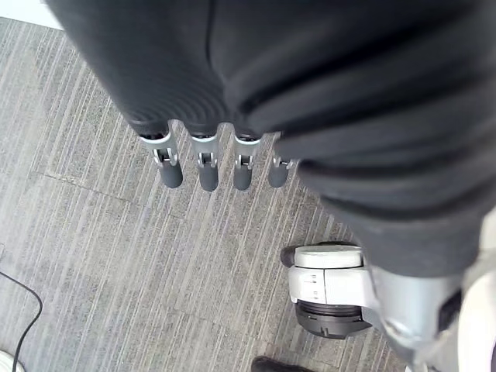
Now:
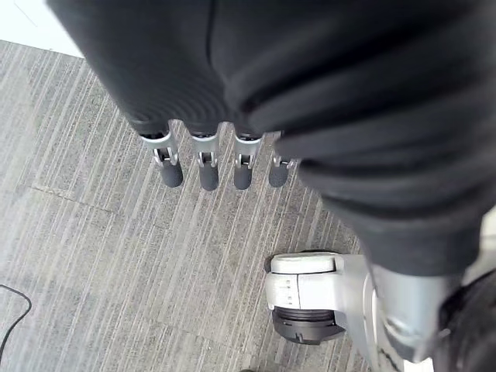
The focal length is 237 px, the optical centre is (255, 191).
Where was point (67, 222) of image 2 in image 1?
[82, 210]
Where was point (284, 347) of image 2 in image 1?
[299, 336]
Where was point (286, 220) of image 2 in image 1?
[303, 211]
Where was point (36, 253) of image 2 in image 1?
[52, 240]
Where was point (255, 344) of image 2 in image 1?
[270, 332]
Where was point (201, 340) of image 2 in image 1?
[218, 327]
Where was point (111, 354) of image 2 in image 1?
[130, 339]
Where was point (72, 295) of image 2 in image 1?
[90, 282]
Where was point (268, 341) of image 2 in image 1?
[283, 330]
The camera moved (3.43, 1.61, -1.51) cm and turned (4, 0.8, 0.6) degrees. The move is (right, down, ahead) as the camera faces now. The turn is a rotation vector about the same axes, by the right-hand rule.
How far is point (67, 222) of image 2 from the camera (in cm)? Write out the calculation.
In image 1: (82, 210)
Lens distortion: small
Corrected for the turn = (82, 210) rotated by (-4, -0.8, -0.6) degrees = (76, 229)
Shift in x = 76 - 67 = 9 px, too small to triangulate
Depth by eye: about 61.4 cm
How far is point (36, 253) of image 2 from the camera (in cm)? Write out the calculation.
In image 1: (52, 240)
Lens distortion: small
Corrected for the turn = (52, 240) rotated by (-4, -0.8, -0.6) degrees = (43, 260)
Shift in x = 43 - 36 = 7 px, too small to triangulate
Depth by eye: about 60.5 cm
